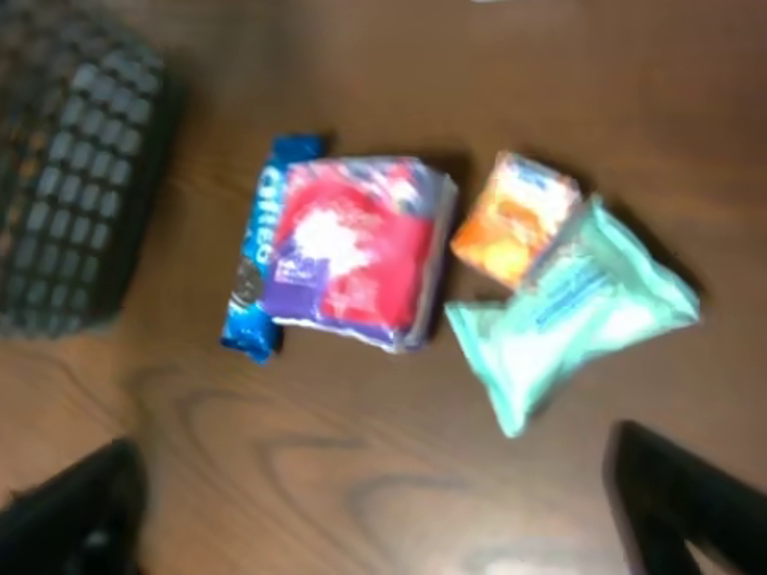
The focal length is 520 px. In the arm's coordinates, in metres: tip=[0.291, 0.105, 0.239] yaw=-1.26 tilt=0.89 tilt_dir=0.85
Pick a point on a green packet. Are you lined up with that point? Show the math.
Green packet: pixel (600, 301)
Where the gripper would land, going straight down: (599, 457)
Error right in the image ≈ 0.016 m
Error up in the image ≈ 0.080 m
Image right, in the arm's axes = (cos(yaw), sin(yaw)) = (cos(-1.26), sin(-1.26)) = (0.306, -0.952)
Image up, in the arm's axes = (-sin(yaw), cos(yaw)) = (0.952, 0.306)
Move = error right * image right + error up * image up = 0.016 * (0.306, -0.952) + 0.080 * (0.952, 0.306) = (0.081, 0.009) m
Target = tip + move = (0.291, 0.105) + (0.081, 0.009) = (0.372, 0.114) m
Length of the move = sqrt(0.081^2 + 0.009^2) = 0.081 m
Lined up (within 0.02 m)? 0.081 >= 0.02, so no
